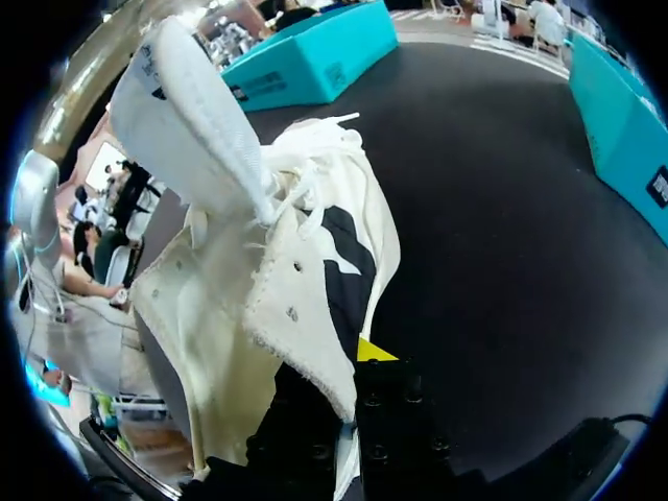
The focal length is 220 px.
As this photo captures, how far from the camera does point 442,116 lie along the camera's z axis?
0.711ft

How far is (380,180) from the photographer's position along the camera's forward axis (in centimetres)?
21.7

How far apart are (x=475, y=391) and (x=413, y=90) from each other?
377mm

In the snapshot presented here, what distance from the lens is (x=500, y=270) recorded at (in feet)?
0.486

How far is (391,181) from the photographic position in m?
0.211

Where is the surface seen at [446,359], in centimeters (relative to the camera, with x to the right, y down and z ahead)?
(7.5, 7.9, 14.4)

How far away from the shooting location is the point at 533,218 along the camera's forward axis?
0.479ft

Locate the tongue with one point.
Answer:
[193, 119]

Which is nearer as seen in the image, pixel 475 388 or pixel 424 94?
pixel 475 388

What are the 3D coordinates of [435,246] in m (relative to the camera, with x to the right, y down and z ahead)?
(0.073, -0.008, 0.176)

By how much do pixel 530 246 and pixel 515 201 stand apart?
0.149ft

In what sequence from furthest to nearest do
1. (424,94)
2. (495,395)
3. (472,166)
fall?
(424,94) > (472,166) > (495,395)

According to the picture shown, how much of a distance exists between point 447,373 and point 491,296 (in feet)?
0.225

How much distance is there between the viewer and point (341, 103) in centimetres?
29.3

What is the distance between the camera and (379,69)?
305 millimetres

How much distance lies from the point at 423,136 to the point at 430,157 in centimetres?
3.6

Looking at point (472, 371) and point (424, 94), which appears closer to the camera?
point (472, 371)

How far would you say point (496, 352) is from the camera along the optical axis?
13.0 centimetres
